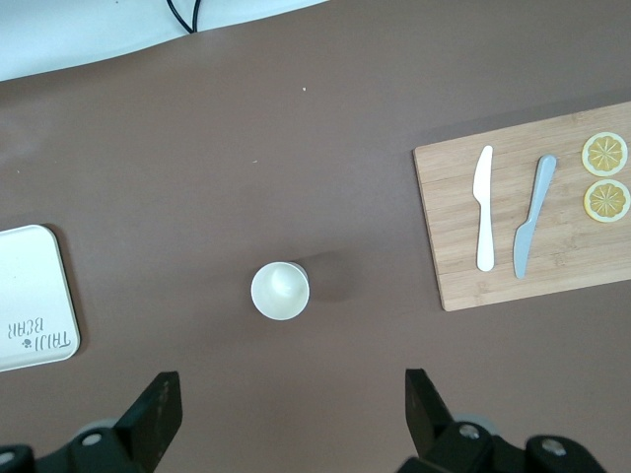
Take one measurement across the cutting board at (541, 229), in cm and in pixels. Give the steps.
True span ≈ 23.6 cm
Endpoints: (521, 125), (553, 291)
Span in the image = √((553 - 521)² + (291 - 125)²) = 169 px
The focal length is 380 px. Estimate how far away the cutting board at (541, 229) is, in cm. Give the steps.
Distance = focal length · true span / span in the image = 380 · 23.6 / 169 = 53.1 cm
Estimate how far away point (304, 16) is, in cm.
54.9
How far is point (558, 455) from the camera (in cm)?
9.1
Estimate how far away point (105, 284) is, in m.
0.60
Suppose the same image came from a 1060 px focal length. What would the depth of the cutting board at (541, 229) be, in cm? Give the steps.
Distance = focal length · true span / span in the image = 1060 · 23.6 / 169 = 148.0 cm
